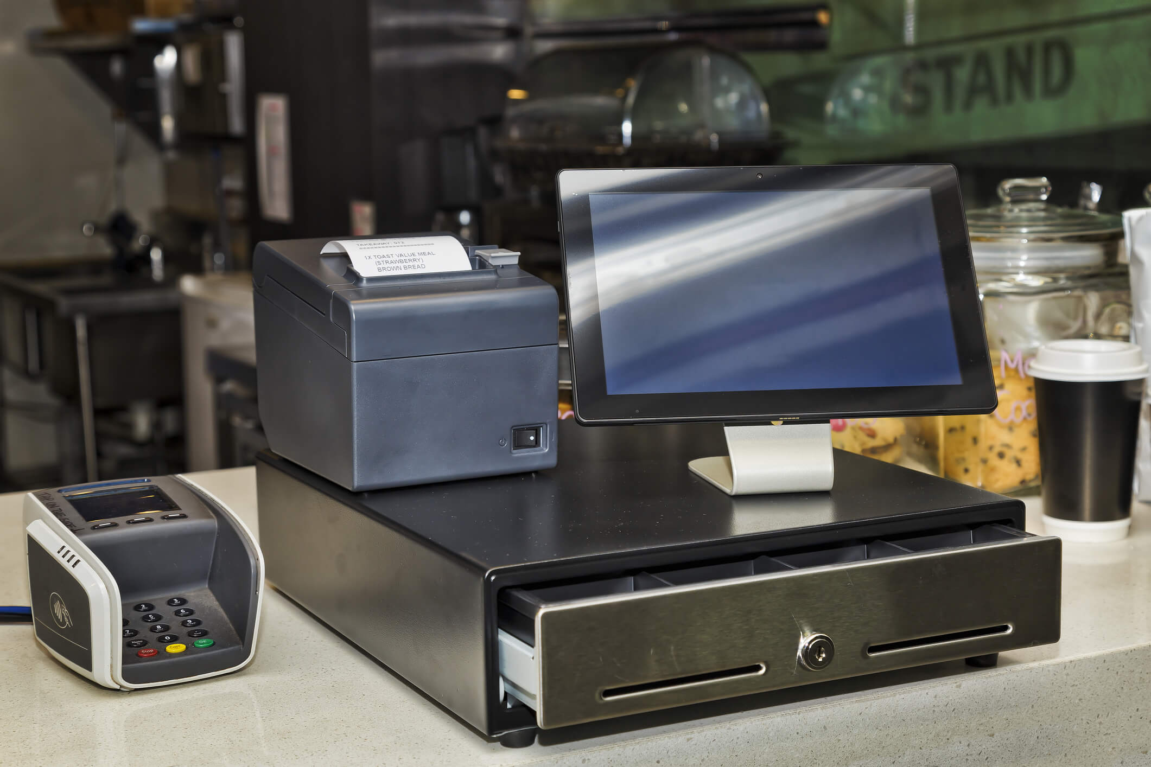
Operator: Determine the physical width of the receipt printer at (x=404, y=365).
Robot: 17 cm
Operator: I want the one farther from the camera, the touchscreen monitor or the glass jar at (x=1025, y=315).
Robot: the glass jar
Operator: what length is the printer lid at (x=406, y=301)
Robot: 21 cm
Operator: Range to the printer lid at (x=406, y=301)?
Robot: 123 cm
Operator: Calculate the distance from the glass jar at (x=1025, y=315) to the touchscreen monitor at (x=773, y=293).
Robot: 41 cm
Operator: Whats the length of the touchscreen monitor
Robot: 28 cm
